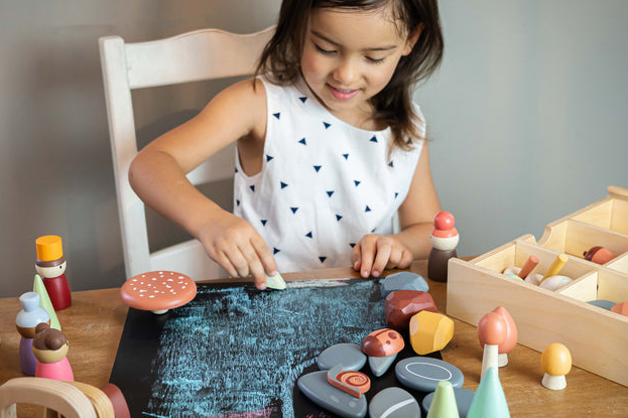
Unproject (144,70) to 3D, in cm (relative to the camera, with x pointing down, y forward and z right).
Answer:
(-23, 107, -27)

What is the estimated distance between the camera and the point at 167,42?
1.09 metres

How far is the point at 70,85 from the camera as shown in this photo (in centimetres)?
127

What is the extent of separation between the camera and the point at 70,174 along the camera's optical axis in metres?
1.32

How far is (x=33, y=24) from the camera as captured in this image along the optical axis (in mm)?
1221

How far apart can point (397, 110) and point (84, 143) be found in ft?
2.04

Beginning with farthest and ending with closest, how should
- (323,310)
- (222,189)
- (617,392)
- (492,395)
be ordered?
(222,189) → (323,310) → (617,392) → (492,395)

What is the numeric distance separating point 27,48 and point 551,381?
3.52 ft

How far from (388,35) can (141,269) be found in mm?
555

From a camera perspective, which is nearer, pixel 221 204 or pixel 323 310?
pixel 323 310

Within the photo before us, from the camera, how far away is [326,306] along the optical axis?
2.50 ft

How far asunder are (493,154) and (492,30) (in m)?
0.27

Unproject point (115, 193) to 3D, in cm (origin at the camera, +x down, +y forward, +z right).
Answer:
(-3, 137, -41)

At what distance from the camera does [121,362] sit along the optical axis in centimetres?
66

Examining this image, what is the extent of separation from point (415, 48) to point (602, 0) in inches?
21.5

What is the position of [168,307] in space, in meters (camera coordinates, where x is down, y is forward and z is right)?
(0.11, 0.72, -0.16)

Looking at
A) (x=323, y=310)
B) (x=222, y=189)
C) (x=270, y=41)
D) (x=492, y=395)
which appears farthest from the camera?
(x=222, y=189)

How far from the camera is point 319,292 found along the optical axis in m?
0.80

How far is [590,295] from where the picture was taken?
73 cm

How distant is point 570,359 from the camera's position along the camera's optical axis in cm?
62

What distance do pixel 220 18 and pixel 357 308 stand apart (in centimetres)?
76

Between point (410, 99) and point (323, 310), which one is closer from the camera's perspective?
point (323, 310)
